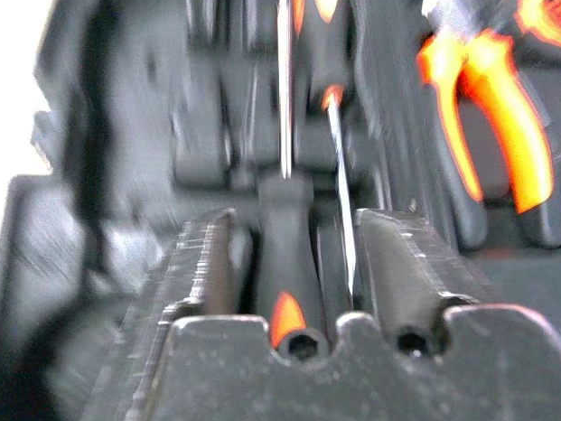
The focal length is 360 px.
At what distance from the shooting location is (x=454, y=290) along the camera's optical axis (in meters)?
0.064

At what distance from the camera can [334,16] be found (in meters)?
0.156

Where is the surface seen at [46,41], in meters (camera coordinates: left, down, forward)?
(0.087, -0.063, 0.131)

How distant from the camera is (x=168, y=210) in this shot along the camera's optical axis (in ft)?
0.429

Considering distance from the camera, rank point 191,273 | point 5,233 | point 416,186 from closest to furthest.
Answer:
1. point 191,273
2. point 5,233
3. point 416,186

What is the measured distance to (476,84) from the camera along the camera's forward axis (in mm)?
166

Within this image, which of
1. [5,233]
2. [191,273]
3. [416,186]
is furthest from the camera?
[416,186]

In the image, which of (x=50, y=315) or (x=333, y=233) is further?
(x=333, y=233)

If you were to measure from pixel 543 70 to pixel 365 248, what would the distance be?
13.5cm

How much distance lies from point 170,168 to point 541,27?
0.181m

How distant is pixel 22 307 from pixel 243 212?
7.7cm

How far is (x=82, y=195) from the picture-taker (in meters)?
0.123

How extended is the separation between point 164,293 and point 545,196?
0.500 feet

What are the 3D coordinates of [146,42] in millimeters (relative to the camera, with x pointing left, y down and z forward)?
(57, -72, 153)

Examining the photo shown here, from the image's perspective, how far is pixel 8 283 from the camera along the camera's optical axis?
0.354 ft

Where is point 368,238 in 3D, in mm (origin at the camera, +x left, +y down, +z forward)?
(-24, 8, 100)

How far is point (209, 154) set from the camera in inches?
5.28

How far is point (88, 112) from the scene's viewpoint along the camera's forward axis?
0.441 feet

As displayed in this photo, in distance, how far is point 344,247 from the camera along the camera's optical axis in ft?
0.439

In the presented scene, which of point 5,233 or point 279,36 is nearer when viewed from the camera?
point 5,233

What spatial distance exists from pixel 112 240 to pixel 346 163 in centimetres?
9.1

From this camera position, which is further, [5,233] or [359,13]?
[359,13]

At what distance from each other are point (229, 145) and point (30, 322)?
88mm
